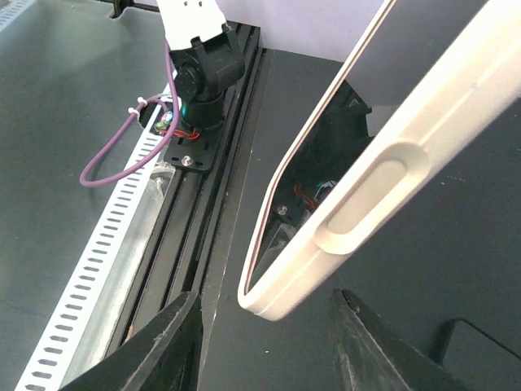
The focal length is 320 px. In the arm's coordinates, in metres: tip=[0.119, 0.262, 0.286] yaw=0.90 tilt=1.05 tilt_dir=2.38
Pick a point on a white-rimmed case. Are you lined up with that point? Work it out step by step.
White-rimmed case: pixel (473, 83)
Going straight down, the gripper lands at: (266, 307)
Gap right in the picture: about 0.019 m
Gap up in the picture: about 0.014 m
Picture right, in the arm's axes = (cos(yaw), sin(yaw)) = (cos(0.90), sin(0.90)) = (0.622, 0.783)
Picture up, in the arm's axes = (-sin(yaw), cos(yaw)) = (-0.783, 0.622)
Move = gap right * picture right + gap up * picture up = 0.019 * (0.622, 0.783) + 0.014 * (-0.783, 0.622) = (0.001, 0.024) m
Target = tip + move = (0.119, 0.262) + (0.001, 0.024) = (0.120, 0.286) m
Length of the move = sqrt(0.001^2 + 0.024^2) = 0.024 m
Lined up (within 0.02 m)? 0.024 >= 0.02, so no
